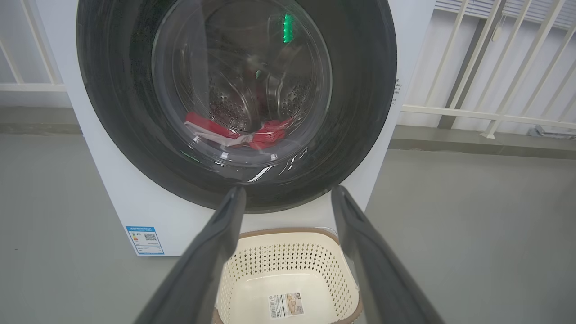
point 441,92 depth from viewpoint: 128.9 cm
nearest pick (point 482,142, point 323,295): point 323,295
camera-to-point 66,256 distance: 54.6 cm
estimated depth of point 280,131: 46.7 cm
excess range of point 443,117 relative to point 482,68: 26.0 cm
Euclidean distance point 443,117 to point 482,142: 27.1 cm
